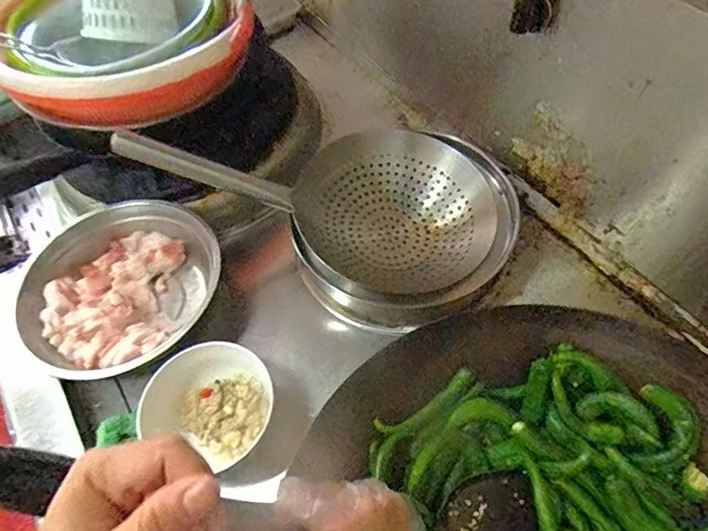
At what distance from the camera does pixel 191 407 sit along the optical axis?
1.987ft

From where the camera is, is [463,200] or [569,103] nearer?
[569,103]

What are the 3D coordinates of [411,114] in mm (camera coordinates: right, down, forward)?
(104, -272, 874)

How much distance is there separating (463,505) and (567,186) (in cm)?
42.5

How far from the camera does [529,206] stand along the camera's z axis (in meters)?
0.731

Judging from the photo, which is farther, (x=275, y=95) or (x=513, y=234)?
(x=275, y=95)

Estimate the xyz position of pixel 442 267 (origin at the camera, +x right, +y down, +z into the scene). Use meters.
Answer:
(0.125, 0.002, 0.690)

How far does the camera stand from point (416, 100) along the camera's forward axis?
33.90 inches

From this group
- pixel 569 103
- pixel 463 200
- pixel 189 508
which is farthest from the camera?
pixel 463 200

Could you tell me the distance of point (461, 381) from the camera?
47.2 centimetres

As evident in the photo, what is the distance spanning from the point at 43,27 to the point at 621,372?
0.920 metres

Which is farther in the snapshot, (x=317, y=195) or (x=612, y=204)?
(x=317, y=195)

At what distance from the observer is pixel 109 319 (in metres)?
0.649

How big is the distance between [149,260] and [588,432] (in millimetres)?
621

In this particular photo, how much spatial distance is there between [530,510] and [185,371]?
410 mm

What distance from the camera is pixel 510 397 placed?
0.470 metres

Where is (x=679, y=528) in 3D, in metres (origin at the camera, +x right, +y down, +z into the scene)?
(0.270, 0.218, 0.403)

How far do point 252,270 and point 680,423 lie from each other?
66.7 centimetres

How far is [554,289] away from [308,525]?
501mm

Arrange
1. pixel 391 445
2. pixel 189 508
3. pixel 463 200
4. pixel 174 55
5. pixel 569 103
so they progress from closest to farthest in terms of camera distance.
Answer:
pixel 189 508 → pixel 391 445 → pixel 569 103 → pixel 174 55 → pixel 463 200

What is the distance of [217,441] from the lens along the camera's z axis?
581 mm

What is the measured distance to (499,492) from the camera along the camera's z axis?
44.4 centimetres

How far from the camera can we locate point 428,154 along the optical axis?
747 mm
